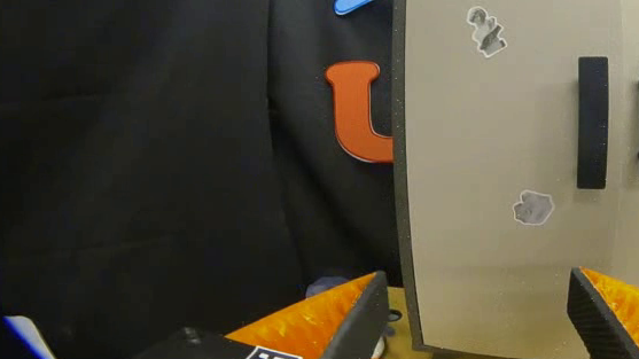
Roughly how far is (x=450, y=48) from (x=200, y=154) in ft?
2.39

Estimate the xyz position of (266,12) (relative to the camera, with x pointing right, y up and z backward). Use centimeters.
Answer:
(-19.9, 54.3, -101.0)

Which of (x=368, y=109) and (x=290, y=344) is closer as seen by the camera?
(x=290, y=344)

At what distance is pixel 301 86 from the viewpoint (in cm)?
108.5

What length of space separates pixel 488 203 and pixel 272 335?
335 millimetres

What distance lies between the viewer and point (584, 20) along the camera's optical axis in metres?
0.25

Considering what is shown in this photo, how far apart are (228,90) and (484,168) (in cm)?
77.5

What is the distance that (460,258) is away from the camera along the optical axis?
0.43m

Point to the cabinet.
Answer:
(584, 87)

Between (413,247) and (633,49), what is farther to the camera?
(413,247)

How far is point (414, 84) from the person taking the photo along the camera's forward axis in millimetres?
398

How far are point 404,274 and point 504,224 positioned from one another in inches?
6.84

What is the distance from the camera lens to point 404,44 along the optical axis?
0.39m

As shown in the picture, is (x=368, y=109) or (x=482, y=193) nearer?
(x=482, y=193)

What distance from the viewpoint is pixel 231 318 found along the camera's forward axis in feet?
3.28

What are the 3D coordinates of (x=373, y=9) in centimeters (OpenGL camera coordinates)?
(12.5, 54.7, -94.9)

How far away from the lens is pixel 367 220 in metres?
1.13

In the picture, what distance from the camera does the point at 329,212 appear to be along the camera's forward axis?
1.17 metres
